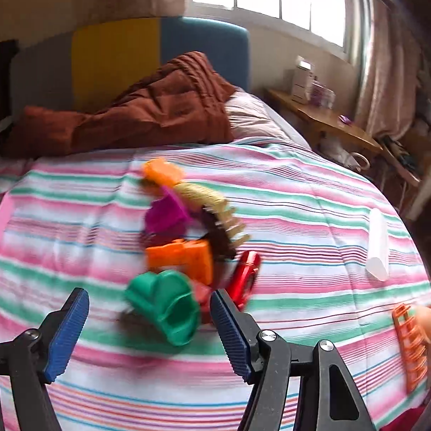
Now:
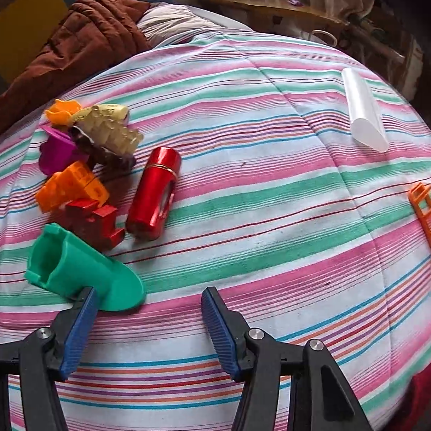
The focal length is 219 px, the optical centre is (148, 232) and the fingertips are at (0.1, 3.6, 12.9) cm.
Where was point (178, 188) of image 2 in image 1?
[259, 285]
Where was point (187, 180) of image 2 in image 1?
[265, 280]
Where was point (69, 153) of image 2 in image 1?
[176, 219]
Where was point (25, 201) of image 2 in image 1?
[114, 242]
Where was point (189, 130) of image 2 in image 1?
[268, 240]
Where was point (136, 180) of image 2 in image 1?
[229, 269]
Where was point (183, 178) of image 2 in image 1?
[262, 278]
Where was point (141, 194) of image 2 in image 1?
[235, 282]
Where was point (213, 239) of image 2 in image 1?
[278, 325]
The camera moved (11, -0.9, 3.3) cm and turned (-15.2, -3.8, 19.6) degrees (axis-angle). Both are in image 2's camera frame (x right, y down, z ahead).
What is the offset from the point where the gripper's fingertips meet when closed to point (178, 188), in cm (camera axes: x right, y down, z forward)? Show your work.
In image 1: (259, 285)
Lens distortion: too large to triangulate
Depth ~ 16.4 cm
Right of the camera = (x - centre x) * depth / focal length = (178 - 148) * 16.4 / 219 = 2.2 cm
Down from the camera = (y - centre y) * depth / focal length = (188 - 232) * 16.4 / 219 = -3.3 cm
Offset = (right, down, depth) - fingertips = (2.2, -3.3, 16.4) - (0.1, 3.6, 12.9) = (2.1, -6.9, 3.5) cm
Would closing now pinch that exact spot? no
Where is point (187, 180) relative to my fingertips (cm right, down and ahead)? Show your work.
In image 1: (265, 280)
Lens distortion: too large to triangulate
Depth ~ 16.5 cm
Right of the camera ~ 3.0 cm
Down from the camera ~ -4.1 cm
Offset = (right, down, depth) - fingertips = (3.0, -4.1, 16.5) - (0.1, 3.6, 12.9) = (2.9, -7.7, 3.6) cm
Would closing now pinch that exact spot? no
